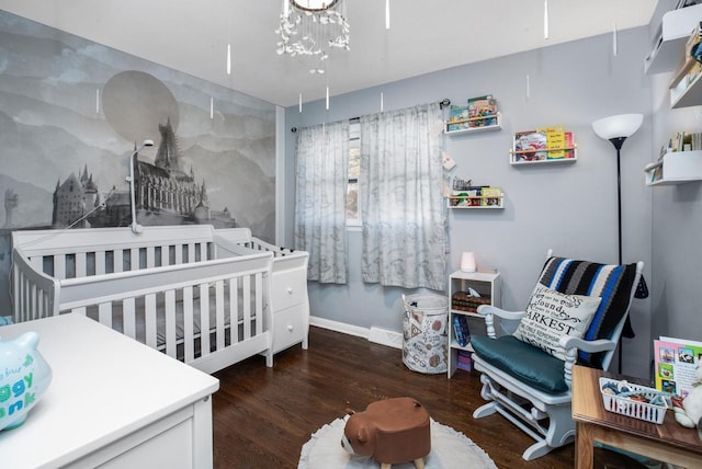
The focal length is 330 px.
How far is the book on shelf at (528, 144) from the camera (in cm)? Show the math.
Edges: (513, 146), (546, 146)
Physical size ≈ 23.3 cm
Apparent size = 546 - 513 = 33 px
Distance = focal length * physical size / apparent size = 330 * 23.3 / 33 = 233.0 cm
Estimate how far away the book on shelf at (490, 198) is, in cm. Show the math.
Edges: (481, 196), (503, 196)
Physical size ≈ 16.6 cm
Apparent size = 503 - 481 = 22 px
Distance = focal length * physical size / apparent size = 330 * 16.6 / 22 = 249.0 cm
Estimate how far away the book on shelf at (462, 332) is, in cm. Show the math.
Edges: (458, 314), (464, 347)
Physical size ≈ 24.3 cm
Apparent size = sqrt((464 - 458)^2 + (347 - 314)^2) = 34 px
Distance = focal length * physical size / apparent size = 330 * 24.3 / 34 = 235.9 cm
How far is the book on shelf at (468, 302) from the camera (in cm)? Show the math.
Edges: (451, 299), (490, 304)
Physical size ≈ 28.4 cm
Apparent size = sqrt((490 - 451)^2 + (304 - 299)^2) = 39 px
Distance = focal length * physical size / apparent size = 330 * 28.4 / 39 = 240.3 cm
